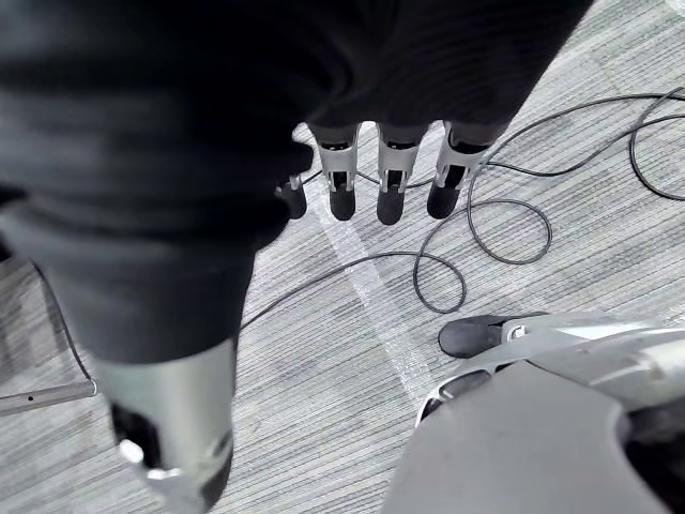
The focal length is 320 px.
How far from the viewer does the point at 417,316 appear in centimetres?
60.6

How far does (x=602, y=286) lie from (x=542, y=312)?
9.8cm

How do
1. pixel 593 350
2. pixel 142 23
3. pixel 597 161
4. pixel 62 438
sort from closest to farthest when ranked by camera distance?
pixel 142 23
pixel 593 350
pixel 597 161
pixel 62 438

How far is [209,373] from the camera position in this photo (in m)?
0.065

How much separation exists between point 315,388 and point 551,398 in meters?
0.600

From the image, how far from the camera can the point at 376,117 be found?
93 mm

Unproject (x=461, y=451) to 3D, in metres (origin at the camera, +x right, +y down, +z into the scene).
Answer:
(0.036, 0.052, 0.091)

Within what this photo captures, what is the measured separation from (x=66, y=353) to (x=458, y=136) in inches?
39.34

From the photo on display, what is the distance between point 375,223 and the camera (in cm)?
64.8

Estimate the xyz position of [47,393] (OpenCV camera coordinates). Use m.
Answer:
(-0.569, 0.248, 0.636)

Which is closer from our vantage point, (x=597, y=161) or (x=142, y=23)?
(x=142, y=23)

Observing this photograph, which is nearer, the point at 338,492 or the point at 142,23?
the point at 142,23

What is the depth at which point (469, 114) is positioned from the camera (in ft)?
0.292

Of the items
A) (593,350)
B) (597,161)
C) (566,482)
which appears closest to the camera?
(566,482)

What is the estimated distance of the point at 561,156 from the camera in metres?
0.559

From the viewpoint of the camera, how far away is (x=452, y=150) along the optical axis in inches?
5.10

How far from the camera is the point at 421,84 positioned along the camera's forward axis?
75mm

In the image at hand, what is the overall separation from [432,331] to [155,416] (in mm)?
583

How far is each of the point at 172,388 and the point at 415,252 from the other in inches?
23.25

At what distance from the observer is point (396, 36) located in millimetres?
61

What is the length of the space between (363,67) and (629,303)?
2.135ft

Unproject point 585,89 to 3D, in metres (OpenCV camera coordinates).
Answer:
(0.439, -0.313, 0.559)

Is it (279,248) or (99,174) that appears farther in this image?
(279,248)
